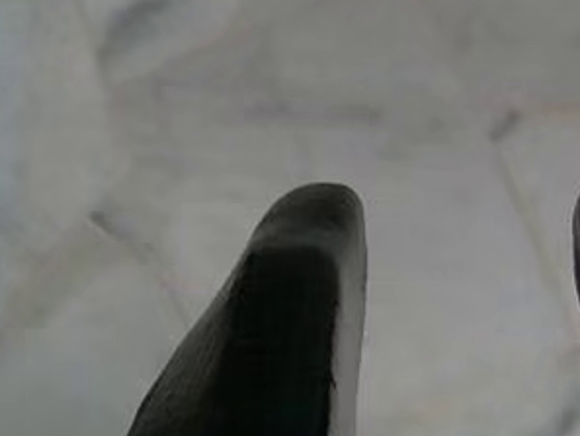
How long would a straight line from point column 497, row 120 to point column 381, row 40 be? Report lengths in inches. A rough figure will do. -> 6
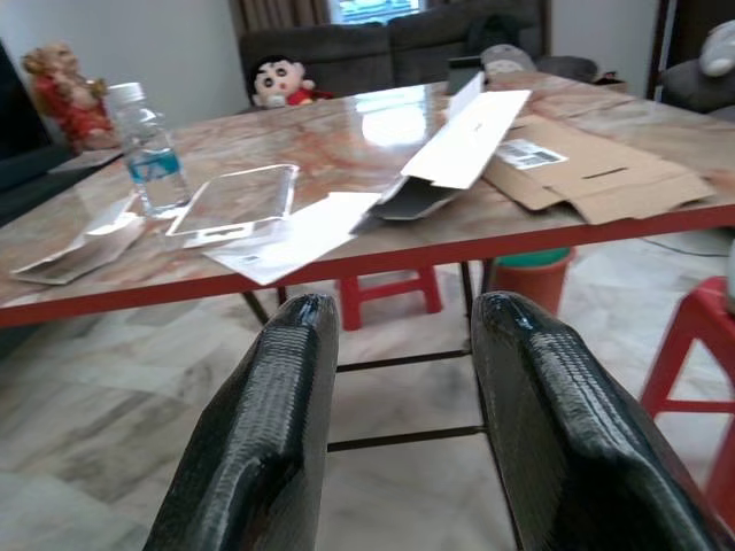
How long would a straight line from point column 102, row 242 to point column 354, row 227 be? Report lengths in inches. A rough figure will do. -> 9
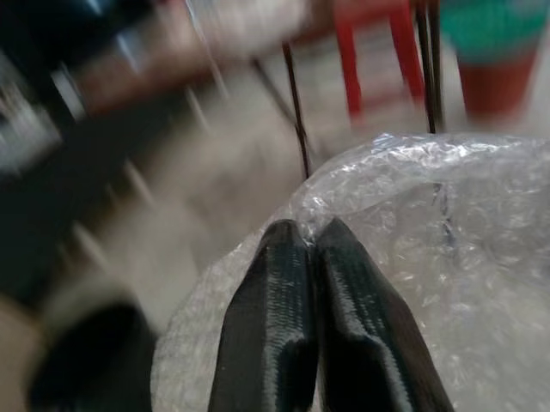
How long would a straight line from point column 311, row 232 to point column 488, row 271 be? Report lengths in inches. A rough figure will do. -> 2
